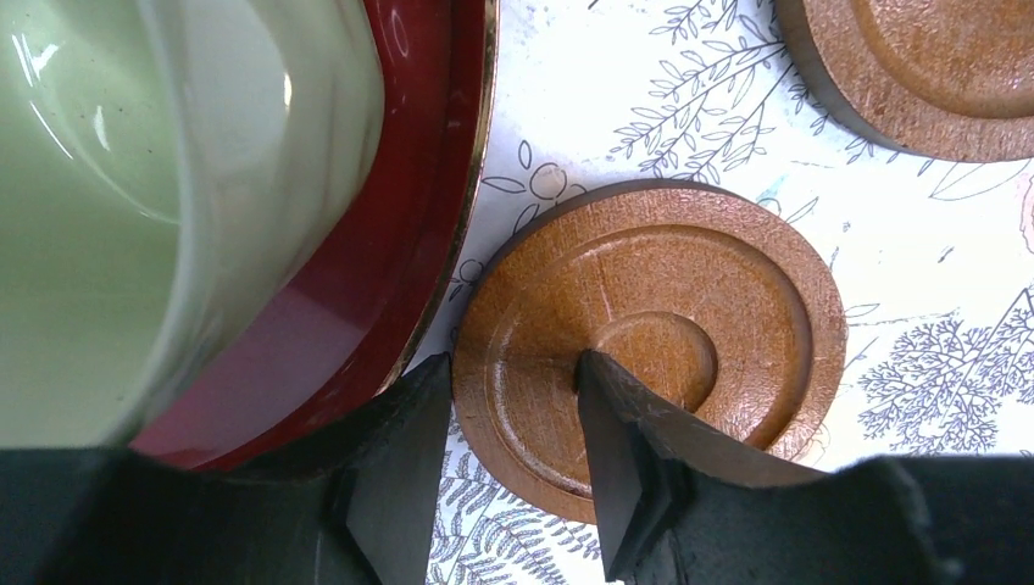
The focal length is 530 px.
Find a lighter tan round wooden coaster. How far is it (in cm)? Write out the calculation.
Location: (659, 273)
Edge pixels: (456, 401), (831, 278)
Size in pixels = √((831 − 456)² + (401 − 278)²) = 395 px
Physical size ≈ 10.6 cm
Depth = focal length × physical size ÷ size in pixels = 530 × 10.6 ÷ 395 = 14.2 cm
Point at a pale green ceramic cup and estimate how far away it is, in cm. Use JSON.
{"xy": [131, 128], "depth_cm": 11.9}
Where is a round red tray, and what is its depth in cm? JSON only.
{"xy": [324, 347], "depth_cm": 14.4}
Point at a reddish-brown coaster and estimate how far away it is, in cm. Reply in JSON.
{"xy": [917, 67], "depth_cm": 11.4}
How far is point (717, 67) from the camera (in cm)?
12.4
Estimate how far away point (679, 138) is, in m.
0.130
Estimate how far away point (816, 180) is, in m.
0.135
